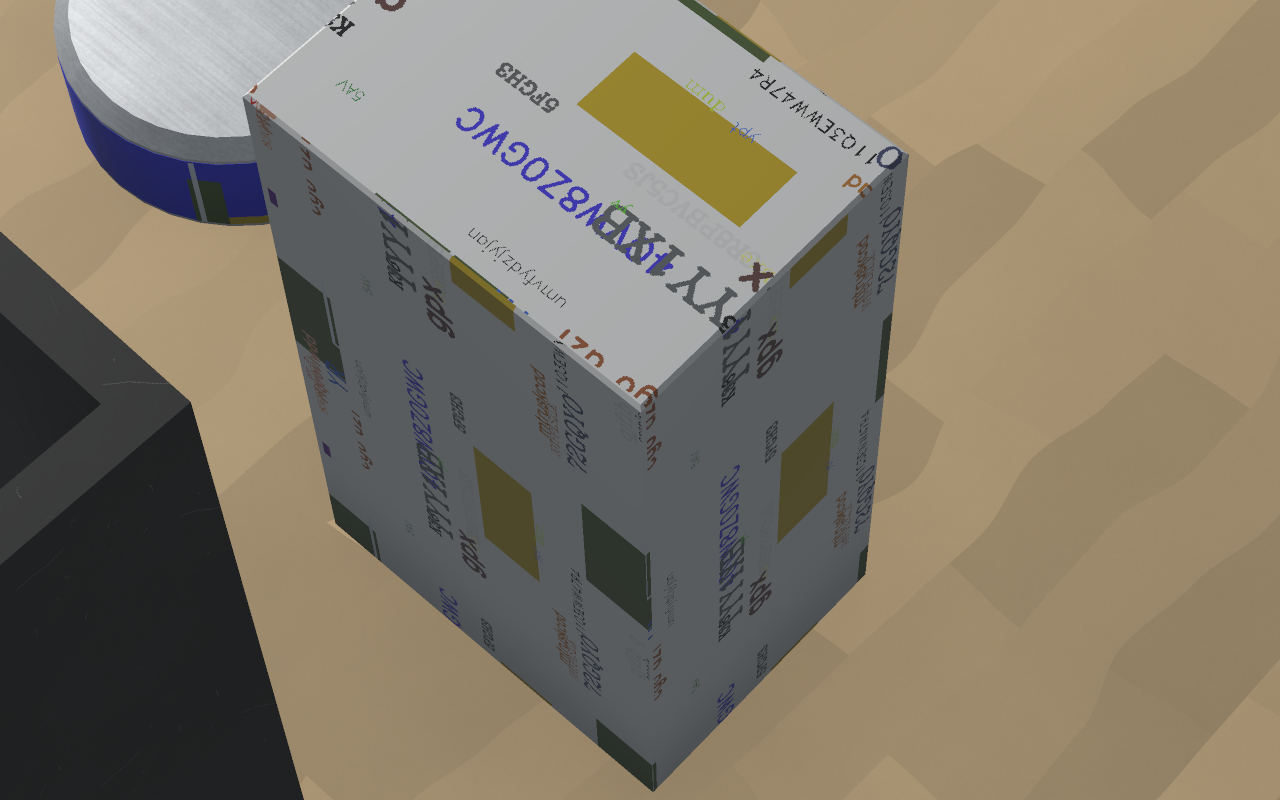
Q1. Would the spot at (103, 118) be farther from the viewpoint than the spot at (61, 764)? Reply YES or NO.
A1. YES

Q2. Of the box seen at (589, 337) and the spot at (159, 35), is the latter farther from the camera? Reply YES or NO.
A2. YES

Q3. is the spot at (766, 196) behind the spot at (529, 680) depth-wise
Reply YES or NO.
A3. NO

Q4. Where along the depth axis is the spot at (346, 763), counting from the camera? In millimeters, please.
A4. 682 mm

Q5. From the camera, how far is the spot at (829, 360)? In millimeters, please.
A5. 591 mm

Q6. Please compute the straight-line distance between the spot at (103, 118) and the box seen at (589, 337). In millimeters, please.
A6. 226 mm

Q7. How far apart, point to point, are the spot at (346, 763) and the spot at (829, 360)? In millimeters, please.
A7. 158 mm

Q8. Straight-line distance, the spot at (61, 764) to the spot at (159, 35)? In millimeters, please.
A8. 258 mm

